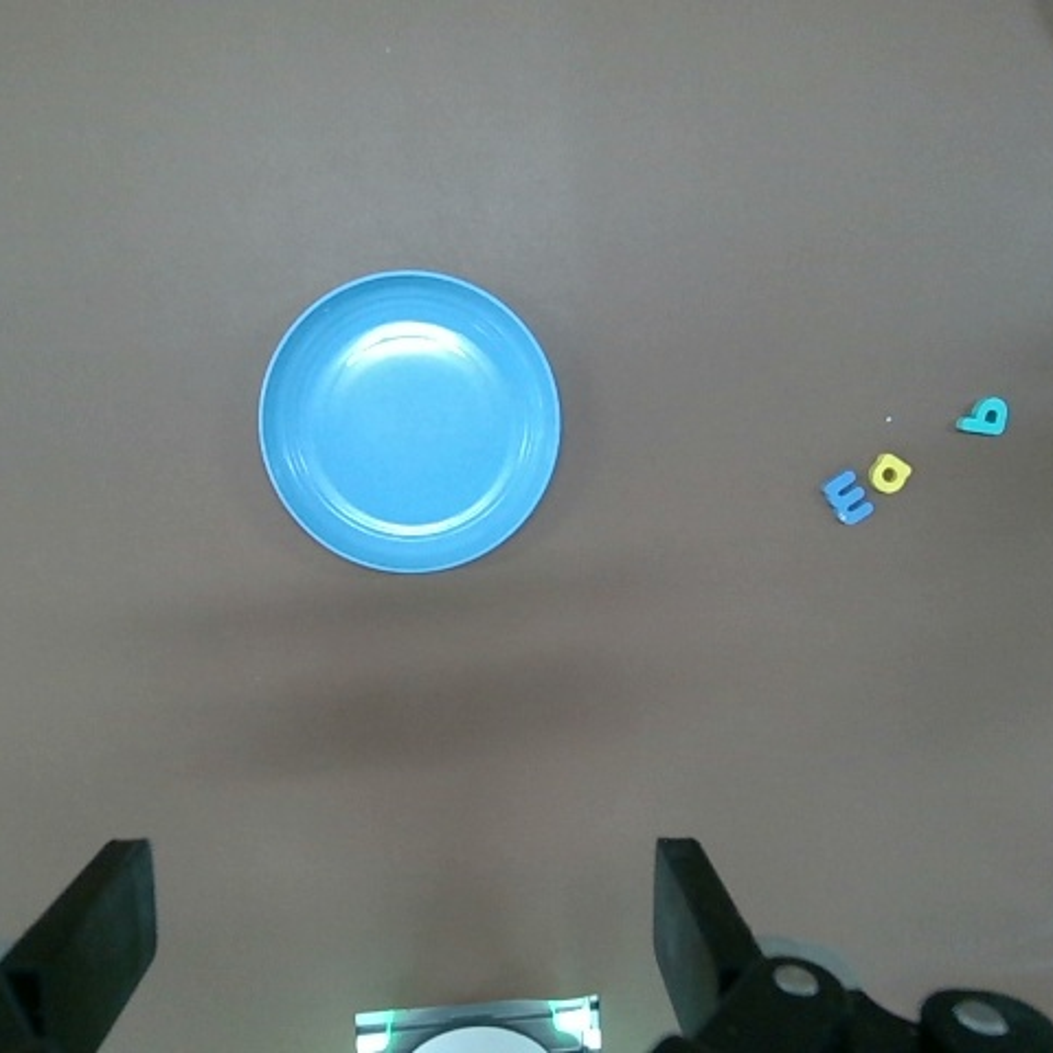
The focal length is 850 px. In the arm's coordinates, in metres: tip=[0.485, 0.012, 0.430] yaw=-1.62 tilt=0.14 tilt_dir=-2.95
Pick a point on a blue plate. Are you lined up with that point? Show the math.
Blue plate: pixel (406, 404)
Spot straight below the gripper: (424, 490)
Gap right in the picture ≈ -0.010 m
Gap up in the picture ≈ 0.059 m
Picture right, in the arm's axes = (cos(yaw), sin(yaw)) = (cos(-1.62), sin(-1.62)) = (-0.049, -0.999)
Picture up, in the arm's axes = (-sin(yaw), cos(yaw)) = (0.999, -0.049)
Move = gap right * picture right + gap up * picture up = -0.010 * (-0.049, -0.999) + 0.059 * (0.999, -0.049) = (0.059, 0.007) m
New position = tip + move = (0.485, 0.012) + (0.059, 0.007) = (0.544, 0.019) m
Length of the move = sqrt(0.059^2 + 0.007^2) = 0.059 m
Lined up (within 0.02 m)? 0.059 >= 0.02, so no
